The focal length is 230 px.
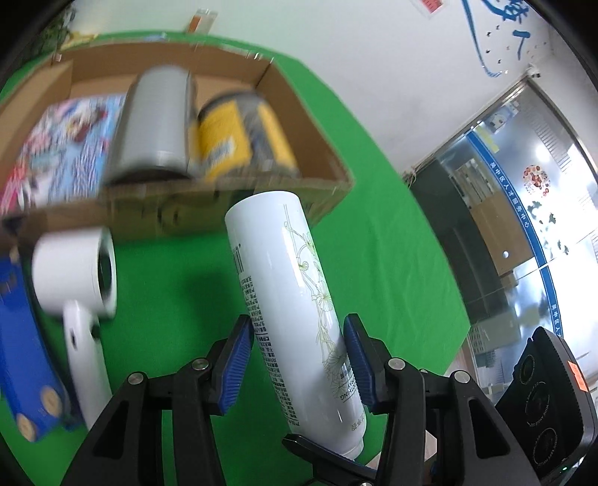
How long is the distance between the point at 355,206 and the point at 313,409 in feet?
0.989

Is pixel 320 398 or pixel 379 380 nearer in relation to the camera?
pixel 379 380

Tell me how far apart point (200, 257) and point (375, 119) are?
1636mm

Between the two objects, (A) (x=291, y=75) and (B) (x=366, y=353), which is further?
(A) (x=291, y=75)

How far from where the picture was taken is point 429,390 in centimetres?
6.0

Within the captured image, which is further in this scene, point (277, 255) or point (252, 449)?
point (252, 449)

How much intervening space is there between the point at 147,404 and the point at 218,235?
0.163 m

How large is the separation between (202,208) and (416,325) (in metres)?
0.308

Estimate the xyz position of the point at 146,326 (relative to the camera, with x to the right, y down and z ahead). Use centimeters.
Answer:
(-10.8, 4.8, 13.4)

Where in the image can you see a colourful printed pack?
(64, 146)

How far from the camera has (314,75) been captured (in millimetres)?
671

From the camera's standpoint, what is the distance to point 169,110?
0.121 m

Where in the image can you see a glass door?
(523, 209)

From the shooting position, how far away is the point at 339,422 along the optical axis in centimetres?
8.8

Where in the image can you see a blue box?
(26, 337)

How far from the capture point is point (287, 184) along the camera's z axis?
0.164m

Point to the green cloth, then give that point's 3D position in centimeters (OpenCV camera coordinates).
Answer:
(374, 243), at (10.8, -2.3, 31.9)

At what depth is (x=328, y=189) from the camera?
187 millimetres

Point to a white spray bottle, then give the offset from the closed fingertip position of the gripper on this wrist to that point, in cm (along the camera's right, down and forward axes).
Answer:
(288,299), offset (-0.4, -1.8, -3.5)

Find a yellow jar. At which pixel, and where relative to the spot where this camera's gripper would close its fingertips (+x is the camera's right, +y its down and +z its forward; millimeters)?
(239,135), offset (-43, -126, 18)

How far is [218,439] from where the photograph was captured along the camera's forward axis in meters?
0.122

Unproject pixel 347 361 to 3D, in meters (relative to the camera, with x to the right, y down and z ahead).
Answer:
(0.023, 0.048, 0.100)

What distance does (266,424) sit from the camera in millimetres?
145
